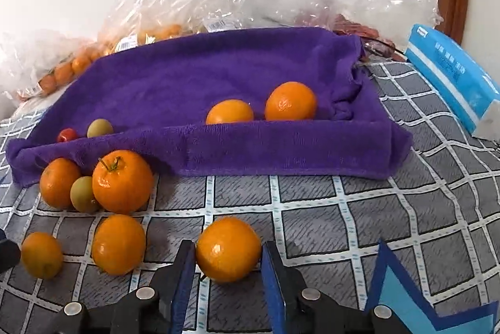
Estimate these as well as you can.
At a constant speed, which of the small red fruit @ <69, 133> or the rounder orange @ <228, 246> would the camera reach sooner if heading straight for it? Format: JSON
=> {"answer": "the rounder orange"}
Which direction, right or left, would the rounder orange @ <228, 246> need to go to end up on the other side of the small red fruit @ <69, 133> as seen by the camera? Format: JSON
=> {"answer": "left"}
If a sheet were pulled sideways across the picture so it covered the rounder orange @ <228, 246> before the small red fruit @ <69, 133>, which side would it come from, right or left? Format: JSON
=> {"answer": "right"}
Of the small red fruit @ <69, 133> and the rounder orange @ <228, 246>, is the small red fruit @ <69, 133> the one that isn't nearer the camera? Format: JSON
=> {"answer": "yes"}
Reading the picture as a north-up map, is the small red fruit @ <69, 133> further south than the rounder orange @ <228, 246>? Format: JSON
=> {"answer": "no"}
